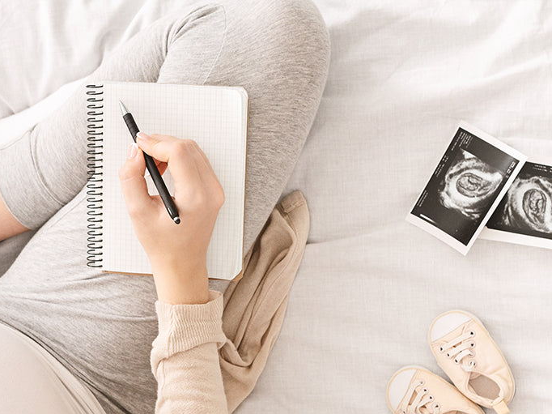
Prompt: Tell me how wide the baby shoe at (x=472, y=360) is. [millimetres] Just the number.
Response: 60

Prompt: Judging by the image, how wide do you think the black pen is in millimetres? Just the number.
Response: 8

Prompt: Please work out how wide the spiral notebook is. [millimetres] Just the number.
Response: 152

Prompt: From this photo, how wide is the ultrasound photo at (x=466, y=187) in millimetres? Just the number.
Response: 76

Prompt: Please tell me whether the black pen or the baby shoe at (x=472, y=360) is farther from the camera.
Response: baby shoe

